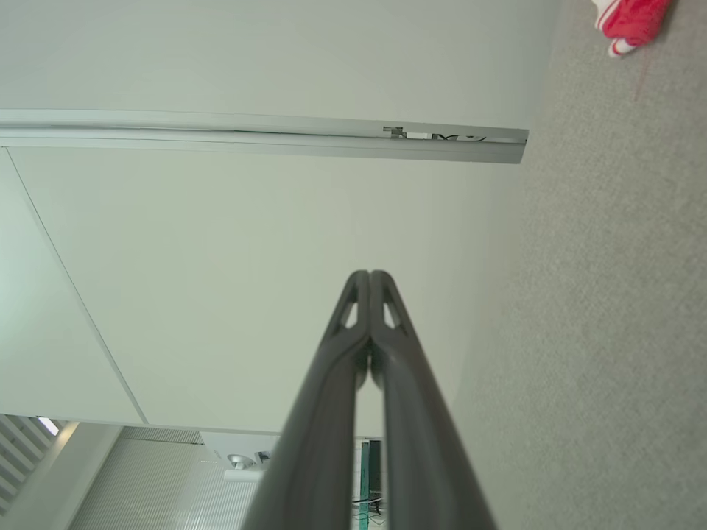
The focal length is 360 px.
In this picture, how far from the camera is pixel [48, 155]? It's roughly 72 cm from the lens.
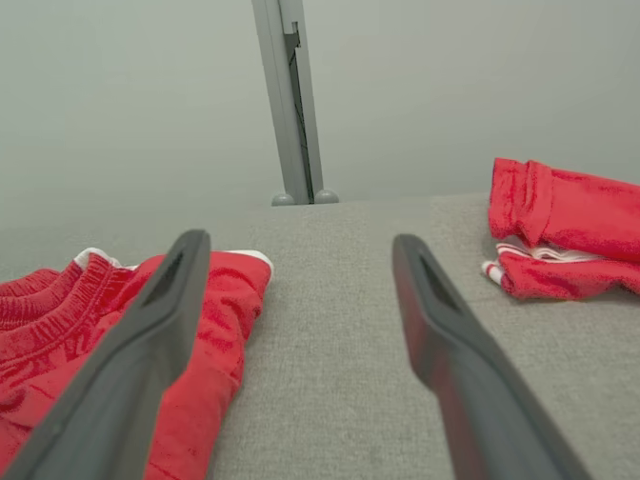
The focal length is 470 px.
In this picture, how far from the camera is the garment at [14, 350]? It's roughly 23 cm from the lens.
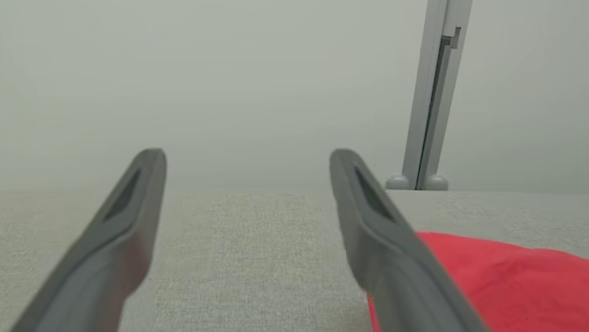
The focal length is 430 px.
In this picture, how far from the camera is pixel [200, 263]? It's roughly 35 cm from the lens.
